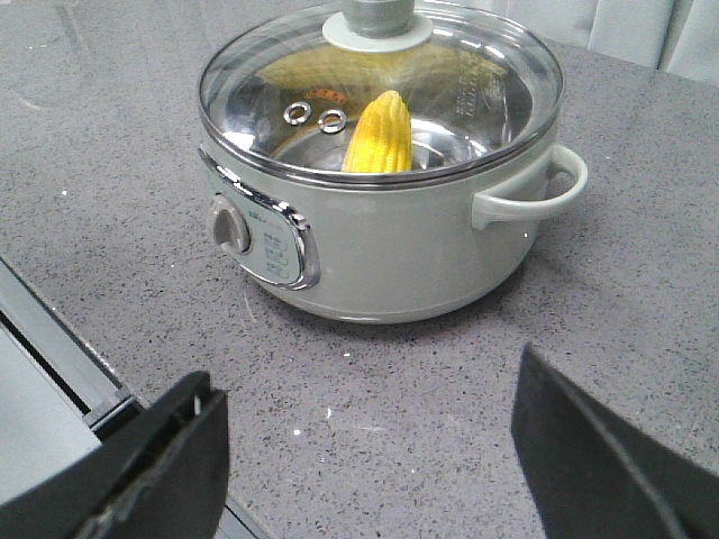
<question>Let me know the depth of the surface at (239,405). Use inches. Roughly is fine. Number only.</question>
<answer>14</answer>
<question>Depth of the surface at (612,449) from the viewer? Use inches. Roughly is fine. Number only.</question>
<answer>3</answer>
<question>Tell which is farther away: the surface at (569,477) or the corn near (379,134).</question>
<answer>corn near (379,134)</answer>
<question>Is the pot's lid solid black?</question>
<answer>No, it's see-through.</answer>
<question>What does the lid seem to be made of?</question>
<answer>The lid seems to be made of clear glass with a metal rim.</answer>
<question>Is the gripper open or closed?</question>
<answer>The gripper is open.</answer>
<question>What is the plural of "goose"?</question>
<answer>The plural of "goose" is "geese".</answer>
